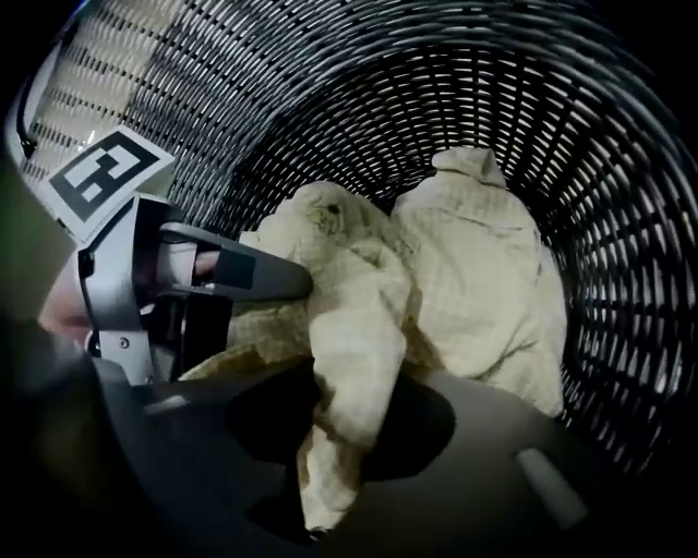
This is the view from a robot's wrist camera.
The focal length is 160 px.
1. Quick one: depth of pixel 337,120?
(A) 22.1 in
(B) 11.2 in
B
